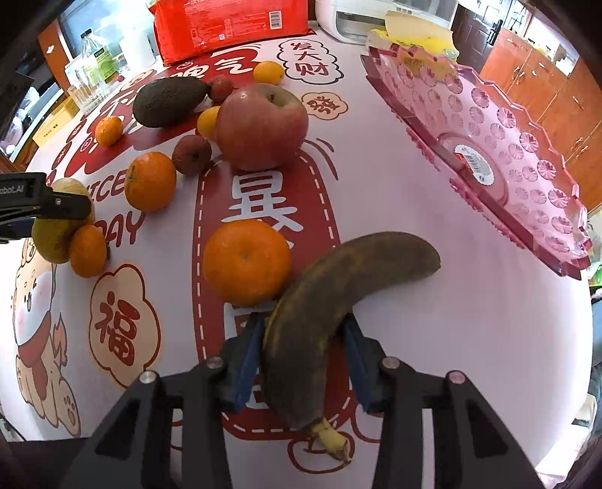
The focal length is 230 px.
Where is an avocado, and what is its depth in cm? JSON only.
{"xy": [169, 100], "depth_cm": 15.3}
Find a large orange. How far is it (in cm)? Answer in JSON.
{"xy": [247, 259], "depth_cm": 10.5}
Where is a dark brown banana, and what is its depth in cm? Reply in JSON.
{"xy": [331, 296], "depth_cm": 10.5}
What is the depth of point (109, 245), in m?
0.142
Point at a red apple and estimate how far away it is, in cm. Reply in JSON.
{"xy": [261, 125], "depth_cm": 11.9}
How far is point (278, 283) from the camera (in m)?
0.115
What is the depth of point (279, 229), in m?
0.147
